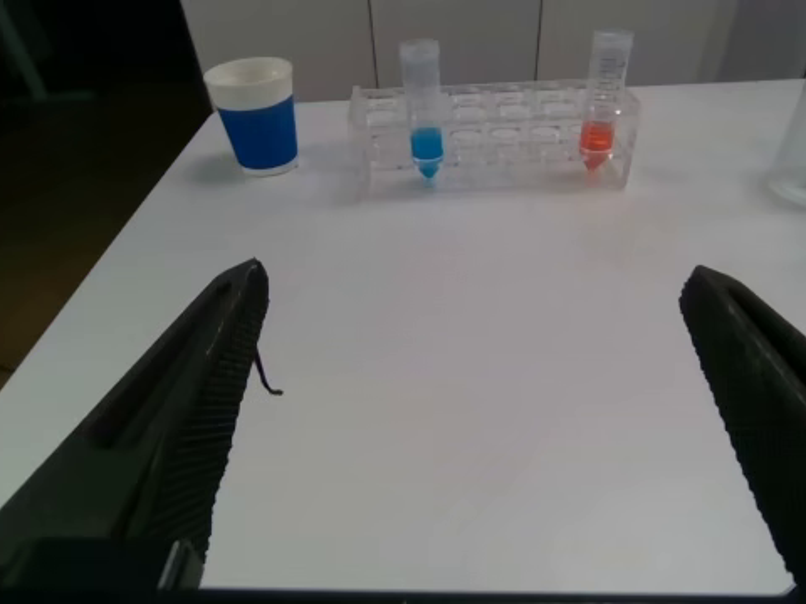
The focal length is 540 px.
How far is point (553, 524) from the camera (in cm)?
25.3
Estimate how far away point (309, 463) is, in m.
0.283
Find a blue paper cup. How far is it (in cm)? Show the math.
Pixel: (249, 83)
Edge pixels: (246, 59), (255, 175)
Apparent span = √((255 − 246)² + (175 − 59)²) = 116 px
Real span ≈ 10.6 cm
Depth = focal length × real span / apparent span = 540 × 10.6 / 116 = 49.3 cm
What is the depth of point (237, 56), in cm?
121.6
